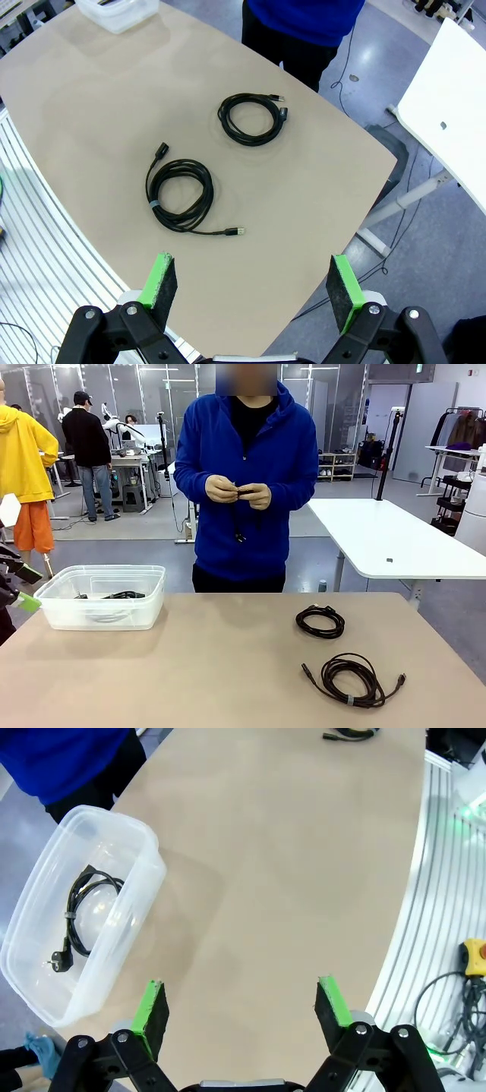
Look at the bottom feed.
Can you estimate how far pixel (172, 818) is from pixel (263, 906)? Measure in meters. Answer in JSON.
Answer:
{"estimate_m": 0.246}
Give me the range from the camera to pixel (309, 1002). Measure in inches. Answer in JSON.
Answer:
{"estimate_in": 15.3}
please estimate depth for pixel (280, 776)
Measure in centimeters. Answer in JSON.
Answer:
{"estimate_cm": 48.7}
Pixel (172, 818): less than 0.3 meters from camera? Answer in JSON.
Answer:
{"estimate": false}
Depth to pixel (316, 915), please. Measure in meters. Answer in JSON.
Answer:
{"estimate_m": 0.418}
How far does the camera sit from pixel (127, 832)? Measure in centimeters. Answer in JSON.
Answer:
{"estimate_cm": 39.7}
